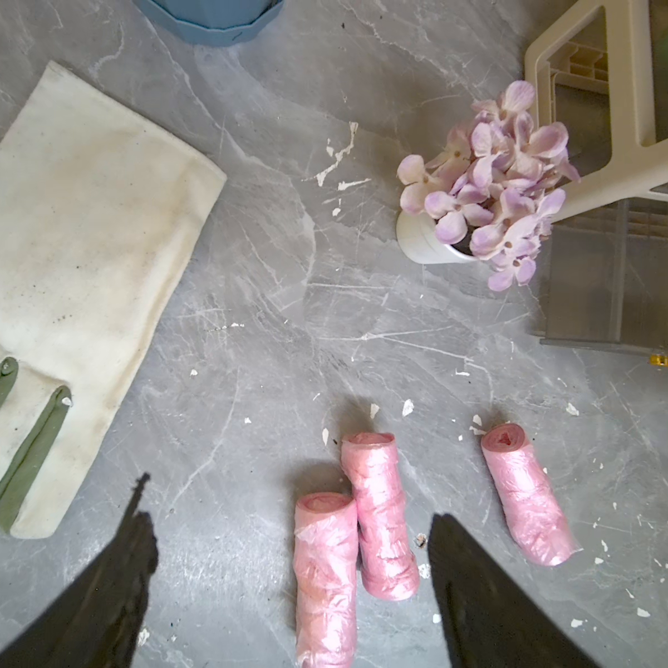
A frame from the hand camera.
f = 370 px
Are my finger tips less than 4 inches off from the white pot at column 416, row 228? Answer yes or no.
no
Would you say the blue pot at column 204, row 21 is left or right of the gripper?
To bring the tool in line with the blue pot at column 204, row 21, nudge it left.
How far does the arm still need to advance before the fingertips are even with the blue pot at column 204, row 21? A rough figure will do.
Projected onto the approach axis, the distance from the fingertips to the blue pot at column 204, row 21 comes to 25 centimeters.
